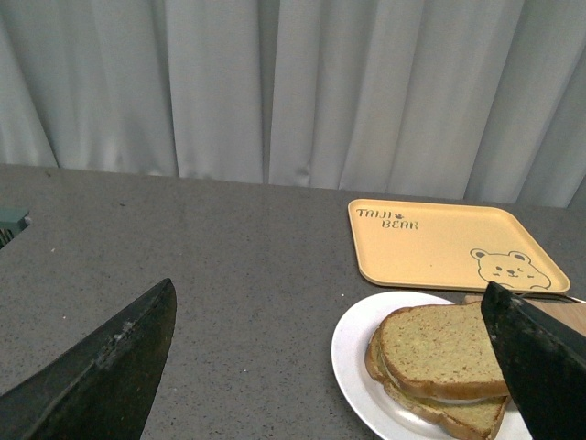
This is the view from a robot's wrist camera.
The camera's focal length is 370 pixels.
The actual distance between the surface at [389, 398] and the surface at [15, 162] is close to 84 cm.
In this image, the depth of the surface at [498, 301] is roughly 9 cm.
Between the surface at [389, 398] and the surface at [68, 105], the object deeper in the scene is the surface at [68, 105].
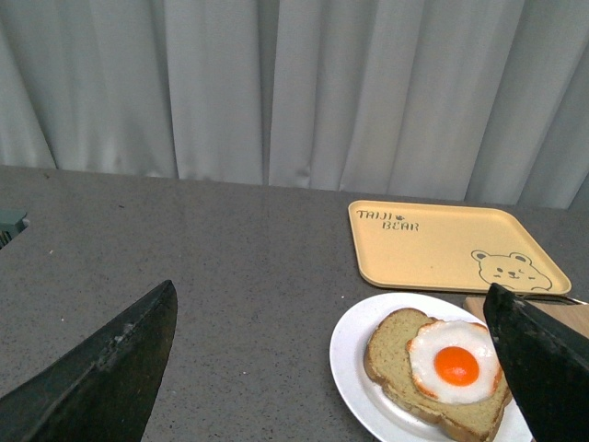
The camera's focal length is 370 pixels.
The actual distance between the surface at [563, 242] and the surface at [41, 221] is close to 90 cm.
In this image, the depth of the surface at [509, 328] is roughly 9 cm.
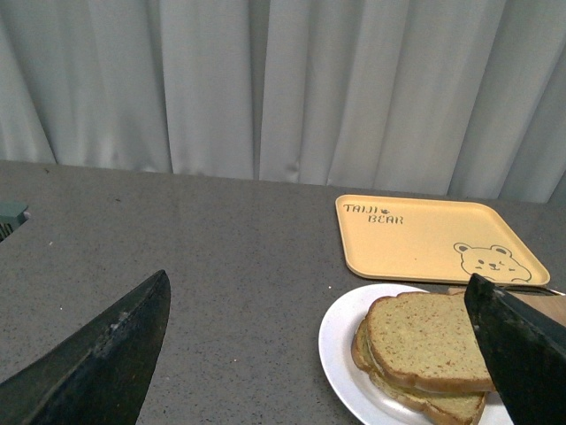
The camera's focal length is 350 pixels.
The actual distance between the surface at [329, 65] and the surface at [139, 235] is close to 43 cm.
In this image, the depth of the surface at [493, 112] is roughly 66 cm.
